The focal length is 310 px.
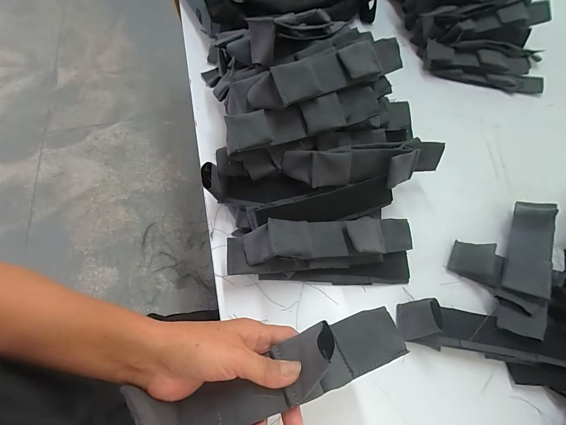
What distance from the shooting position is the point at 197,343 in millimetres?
213

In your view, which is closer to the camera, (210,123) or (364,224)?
(364,224)

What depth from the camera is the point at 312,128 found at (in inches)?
15.01

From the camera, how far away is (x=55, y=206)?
1412 mm

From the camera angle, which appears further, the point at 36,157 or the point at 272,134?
the point at 36,157

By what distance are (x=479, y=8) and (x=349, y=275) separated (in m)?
0.582

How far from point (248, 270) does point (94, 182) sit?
143.2 cm

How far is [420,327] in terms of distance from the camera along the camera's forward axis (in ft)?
1.151

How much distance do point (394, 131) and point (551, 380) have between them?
35.0 centimetres

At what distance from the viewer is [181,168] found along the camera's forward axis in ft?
4.906

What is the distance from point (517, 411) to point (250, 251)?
35.0 centimetres

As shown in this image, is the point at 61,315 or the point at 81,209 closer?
the point at 61,315

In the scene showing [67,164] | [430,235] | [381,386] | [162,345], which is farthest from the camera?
[67,164]

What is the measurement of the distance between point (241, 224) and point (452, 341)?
0.291m

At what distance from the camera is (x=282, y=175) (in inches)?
16.05

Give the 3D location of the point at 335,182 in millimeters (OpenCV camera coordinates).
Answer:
(67, -39, 390)

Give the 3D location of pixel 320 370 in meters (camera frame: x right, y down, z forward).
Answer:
(0.027, 0.113, 0.219)

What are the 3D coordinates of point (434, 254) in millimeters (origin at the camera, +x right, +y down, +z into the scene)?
(209, 58, 421)

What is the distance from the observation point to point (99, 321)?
228mm

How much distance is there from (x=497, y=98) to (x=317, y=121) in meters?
0.432

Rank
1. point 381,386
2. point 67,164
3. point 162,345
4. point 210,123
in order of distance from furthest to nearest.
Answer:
1. point 67,164
2. point 210,123
3. point 381,386
4. point 162,345

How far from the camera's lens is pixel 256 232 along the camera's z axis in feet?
1.218

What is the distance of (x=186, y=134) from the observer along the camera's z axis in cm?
157.4
